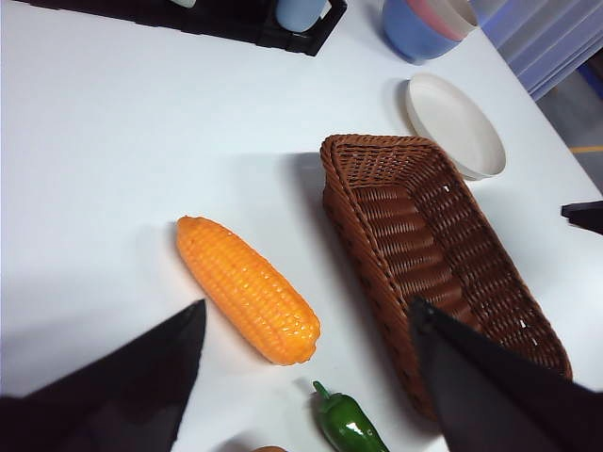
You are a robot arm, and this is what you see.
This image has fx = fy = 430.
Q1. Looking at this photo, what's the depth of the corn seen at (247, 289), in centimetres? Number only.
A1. 29.6

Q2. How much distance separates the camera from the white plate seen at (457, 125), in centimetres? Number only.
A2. 70.6

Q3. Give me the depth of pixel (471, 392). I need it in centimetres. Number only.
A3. 9.3

